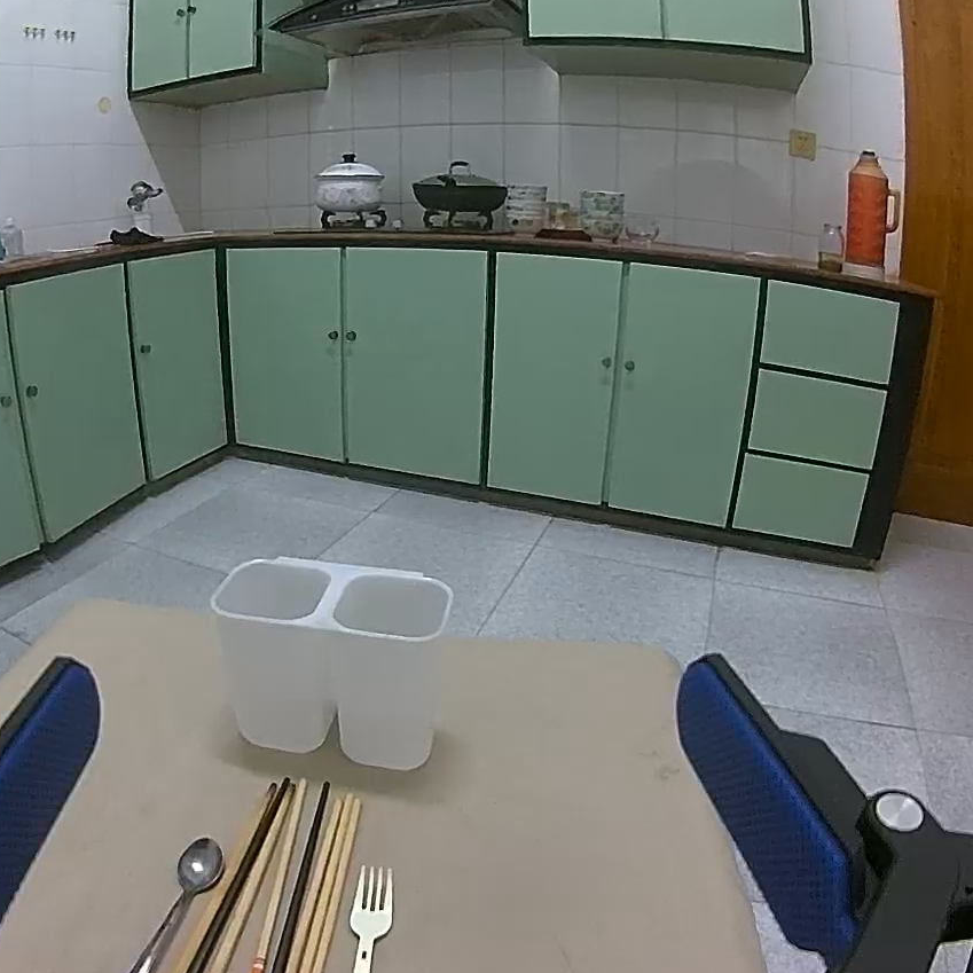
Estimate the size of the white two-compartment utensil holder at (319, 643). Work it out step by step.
True size ≈ 13.8 cm
Edges: (222, 646), (433, 674)
Size in the image = sqrt((433 - 222)^2 + (674 - 646)^2) = 213 px
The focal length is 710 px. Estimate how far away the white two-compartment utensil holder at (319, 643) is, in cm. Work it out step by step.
Distance from the camera = focal length * true size / size in the image = 710 * 13.8 / 213 = 46.0 cm
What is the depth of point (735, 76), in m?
1.673
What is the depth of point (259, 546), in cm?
184.6
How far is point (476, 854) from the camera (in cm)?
38.6
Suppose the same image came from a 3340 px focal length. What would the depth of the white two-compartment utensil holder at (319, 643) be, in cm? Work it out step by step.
Distance from the camera = focal length * true size / size in the image = 3340 * 13.8 / 213 = 216.4 cm
